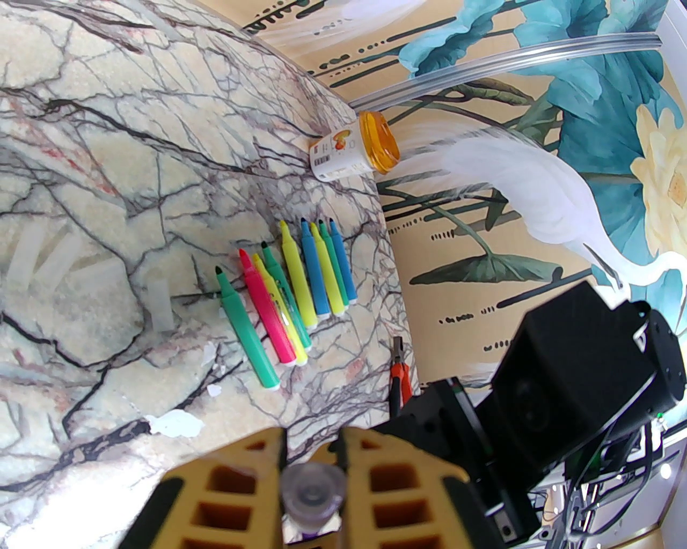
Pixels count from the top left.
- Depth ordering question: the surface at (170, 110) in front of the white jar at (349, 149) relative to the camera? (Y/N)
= Y.
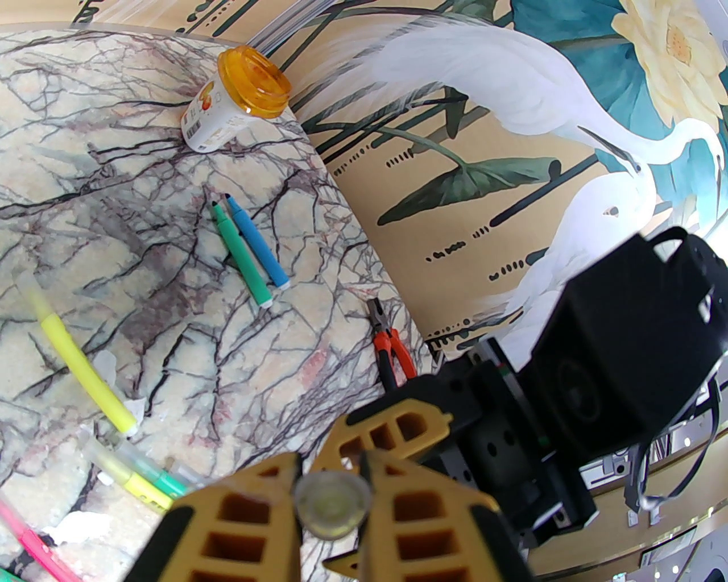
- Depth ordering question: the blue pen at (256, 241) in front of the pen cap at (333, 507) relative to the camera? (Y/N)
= N.
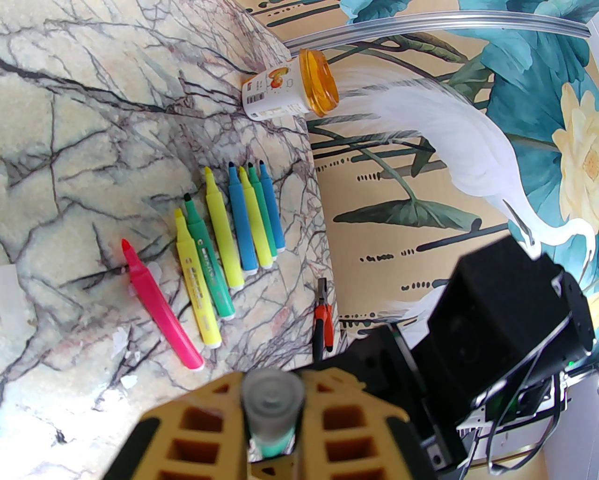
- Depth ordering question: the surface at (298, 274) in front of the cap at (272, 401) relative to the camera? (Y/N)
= N.
